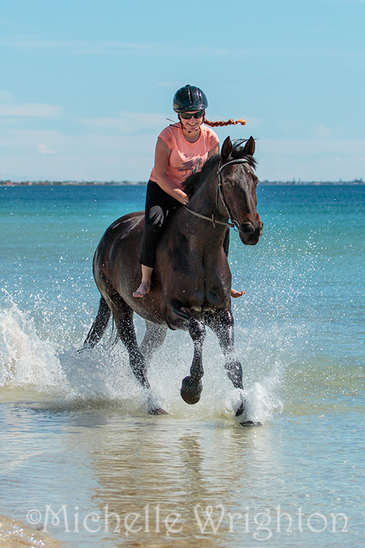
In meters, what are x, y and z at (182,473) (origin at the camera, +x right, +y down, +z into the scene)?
(0.00, 1.29, 9.94)

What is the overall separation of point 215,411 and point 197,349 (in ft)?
4.25

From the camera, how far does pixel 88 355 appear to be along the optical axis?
51.7 feet

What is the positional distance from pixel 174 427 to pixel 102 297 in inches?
178

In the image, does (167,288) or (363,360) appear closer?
(167,288)

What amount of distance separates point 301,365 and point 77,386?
11.6ft

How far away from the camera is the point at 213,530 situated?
319 inches

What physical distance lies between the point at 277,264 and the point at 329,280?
28.5 feet

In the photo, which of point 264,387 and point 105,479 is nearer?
point 105,479

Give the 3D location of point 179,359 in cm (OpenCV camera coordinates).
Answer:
(-3, 89, 1598)

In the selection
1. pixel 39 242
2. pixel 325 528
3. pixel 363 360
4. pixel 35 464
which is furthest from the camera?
pixel 39 242

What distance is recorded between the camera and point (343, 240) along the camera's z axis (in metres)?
64.4

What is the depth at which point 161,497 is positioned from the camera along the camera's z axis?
29.4 ft

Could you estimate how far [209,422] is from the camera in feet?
42.1

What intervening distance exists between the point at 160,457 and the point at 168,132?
313cm

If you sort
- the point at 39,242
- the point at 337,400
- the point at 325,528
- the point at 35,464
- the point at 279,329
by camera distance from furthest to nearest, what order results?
the point at 39,242, the point at 279,329, the point at 337,400, the point at 35,464, the point at 325,528

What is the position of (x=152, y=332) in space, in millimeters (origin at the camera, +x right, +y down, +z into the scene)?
(-316, 605, 16031)

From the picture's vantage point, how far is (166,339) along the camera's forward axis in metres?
17.5

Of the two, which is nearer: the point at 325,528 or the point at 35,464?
the point at 325,528

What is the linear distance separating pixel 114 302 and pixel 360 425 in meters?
4.41

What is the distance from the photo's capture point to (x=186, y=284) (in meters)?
12.5

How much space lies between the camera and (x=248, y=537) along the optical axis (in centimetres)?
796

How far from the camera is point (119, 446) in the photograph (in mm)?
11336
